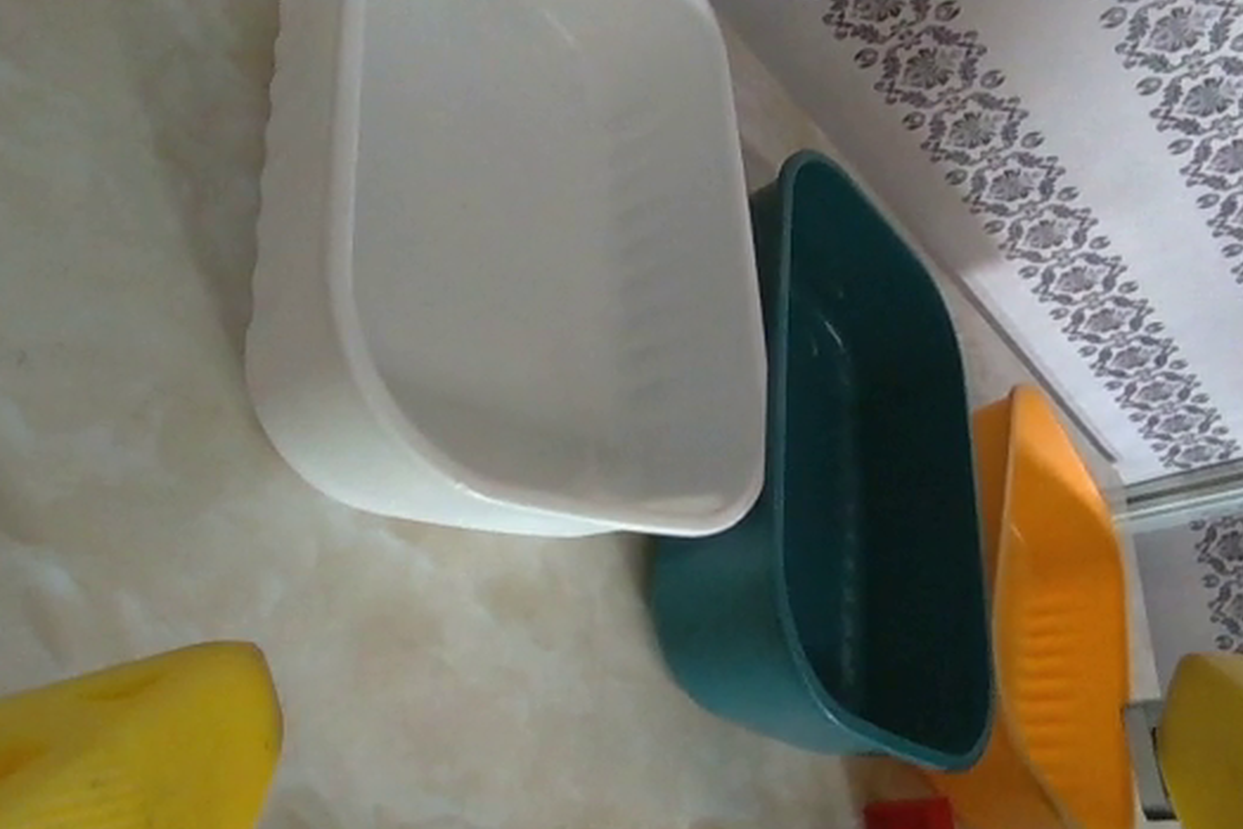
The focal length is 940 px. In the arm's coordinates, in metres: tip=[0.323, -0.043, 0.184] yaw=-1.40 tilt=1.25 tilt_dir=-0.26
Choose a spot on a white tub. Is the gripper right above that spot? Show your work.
White tub: at (507, 337)
Spot straight below the gripper: (32, 817)
Offset right in the image: about 0.086 m
Offset up in the image: about 0.158 m
Image right, in the arm's axes = (cos(yaw), sin(yaw)) = (cos(-1.40), sin(-1.40)) = (0.170, -0.985)
Image up, in the arm's axes = (-sin(yaw), cos(yaw)) = (0.985, 0.170)
Move = offset right * image right + offset up * image up = 0.086 * (0.170, -0.985) + 0.158 * (0.985, 0.170) = (0.170, -0.058) m
Target = tip + move = (0.323, -0.043) + (0.170, -0.058) = (0.493, -0.101) m
Distance to move = sqrt(0.170^2 + (-0.058)^2) = 0.180 m
Lined up (within 0.02 m)? 0.180 >= 0.02, so no
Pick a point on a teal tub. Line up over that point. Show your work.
Teal tub: at (825, 621)
Spot straight below the gripper: (32, 817)
Offset right in the image: about 0.278 m
Offset up in the image: about 0.108 m
Image right, in the arm's axes = (cos(yaw), sin(yaw)) = (cos(-1.40), sin(-1.40)) = (0.170, -0.985)
Image up, in the arm's axes = (-sin(yaw), cos(yaw)) = (0.985, 0.170)
Move = offset right * image right + offset up * image up = 0.278 * (0.170, -0.985) + 0.108 * (0.985, 0.170) = (0.154, -0.255) m
Target = tip + move = (0.323, -0.043) + (0.154, -0.255) = (0.477, -0.298) m
Distance to move = sqrt(0.154^2 + (-0.255)^2) = 0.298 m
Lined up already (within 0.02 m)? 0.298 >= 0.02, so no
